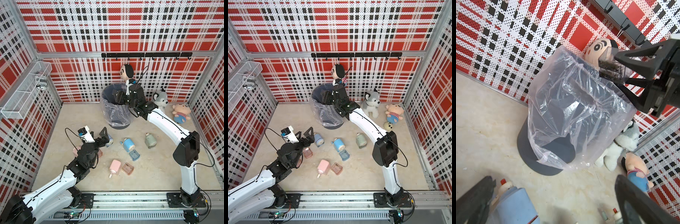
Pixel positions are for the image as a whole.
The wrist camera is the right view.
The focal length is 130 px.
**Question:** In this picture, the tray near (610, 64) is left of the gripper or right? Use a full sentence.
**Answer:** Measured against the claw, the tray near (610, 64) lies right.

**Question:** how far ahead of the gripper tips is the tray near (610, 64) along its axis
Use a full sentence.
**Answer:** Along the tool axis, the tray near (610, 64) sits beyond the tool tip by 7.8 inches.

